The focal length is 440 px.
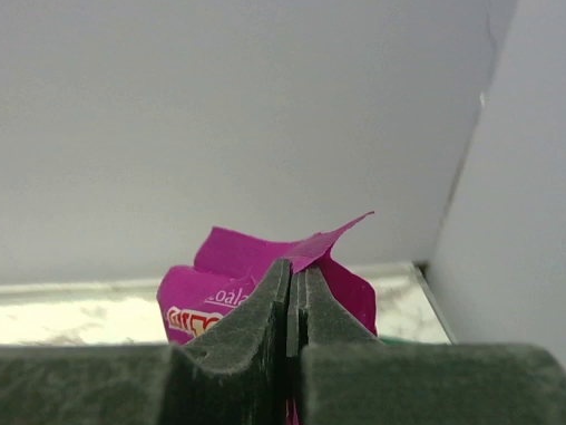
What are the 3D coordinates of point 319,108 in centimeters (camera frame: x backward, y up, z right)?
(-58.4, 13.8, 4.9)

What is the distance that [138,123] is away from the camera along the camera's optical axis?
56.2 centimetres

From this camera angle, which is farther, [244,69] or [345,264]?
[345,264]

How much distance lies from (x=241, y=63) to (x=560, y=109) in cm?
37.3

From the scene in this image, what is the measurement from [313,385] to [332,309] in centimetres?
6.6

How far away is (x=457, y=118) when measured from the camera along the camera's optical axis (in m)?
0.625

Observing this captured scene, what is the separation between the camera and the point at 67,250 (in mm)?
664

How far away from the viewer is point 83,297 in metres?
0.677

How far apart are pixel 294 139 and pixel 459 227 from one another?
306 mm

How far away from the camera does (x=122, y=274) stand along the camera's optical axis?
0.707 meters

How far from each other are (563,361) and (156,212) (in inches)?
21.94

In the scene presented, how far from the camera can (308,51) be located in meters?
0.537

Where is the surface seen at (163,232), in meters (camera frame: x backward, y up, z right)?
(-0.670, -0.030, -0.178)

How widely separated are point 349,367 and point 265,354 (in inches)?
1.82

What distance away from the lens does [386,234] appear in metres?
0.740

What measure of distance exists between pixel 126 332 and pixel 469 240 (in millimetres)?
523

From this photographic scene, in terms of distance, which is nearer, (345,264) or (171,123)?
(171,123)

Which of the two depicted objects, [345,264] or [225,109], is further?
[345,264]

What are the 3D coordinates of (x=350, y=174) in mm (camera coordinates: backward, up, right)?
(-656, 57, 102)

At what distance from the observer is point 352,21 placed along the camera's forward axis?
0.522 metres

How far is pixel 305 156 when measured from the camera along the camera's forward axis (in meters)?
0.626
